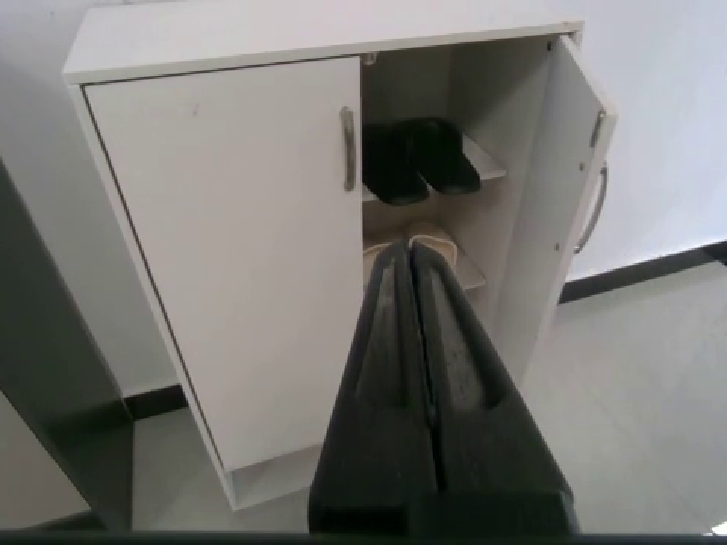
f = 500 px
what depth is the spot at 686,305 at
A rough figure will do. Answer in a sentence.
From the viewpoint of this photo, the spot at 686,305 is 129 cm away.
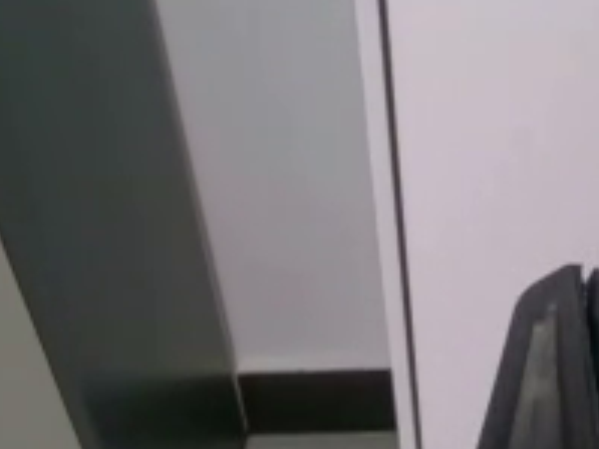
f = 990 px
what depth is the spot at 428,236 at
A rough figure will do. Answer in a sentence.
From the viewpoint of this photo, the spot at 428,236 is 49 cm away.
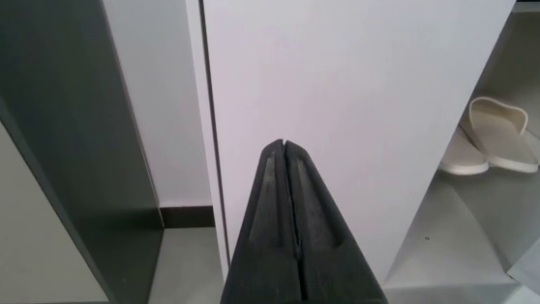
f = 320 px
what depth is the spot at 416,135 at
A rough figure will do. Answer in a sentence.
From the viewpoint of this photo, the spot at 416,135 is 33 cm away.
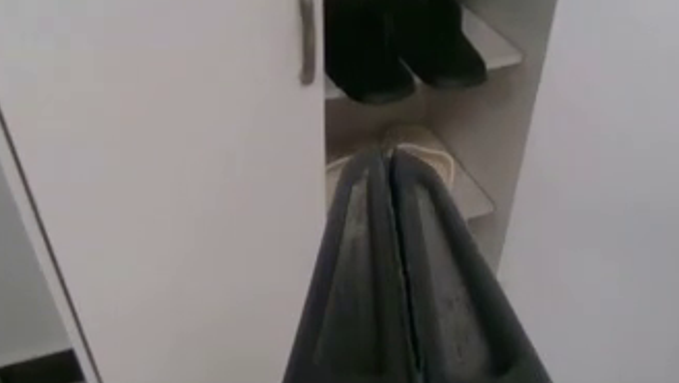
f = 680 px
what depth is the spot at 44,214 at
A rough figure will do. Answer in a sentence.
From the viewpoint of this photo, the spot at 44,214 is 54 cm away.
